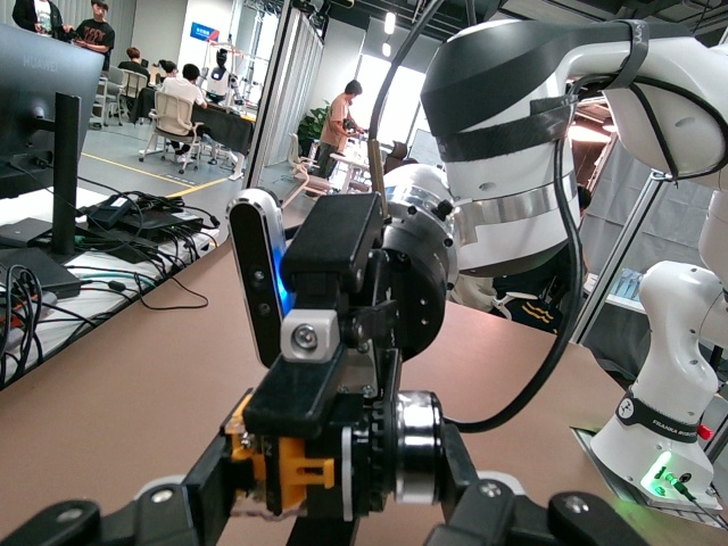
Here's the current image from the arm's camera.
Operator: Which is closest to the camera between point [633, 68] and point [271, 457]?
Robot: Pretty sure it's point [271, 457].
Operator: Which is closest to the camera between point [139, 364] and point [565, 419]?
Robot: Point [139, 364] is closest.
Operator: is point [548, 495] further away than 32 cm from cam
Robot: Yes.
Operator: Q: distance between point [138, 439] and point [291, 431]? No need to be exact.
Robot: roughly 55 cm
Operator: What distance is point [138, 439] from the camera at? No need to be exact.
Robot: 57 cm or so.
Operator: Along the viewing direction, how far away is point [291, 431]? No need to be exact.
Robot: That's 13 cm.
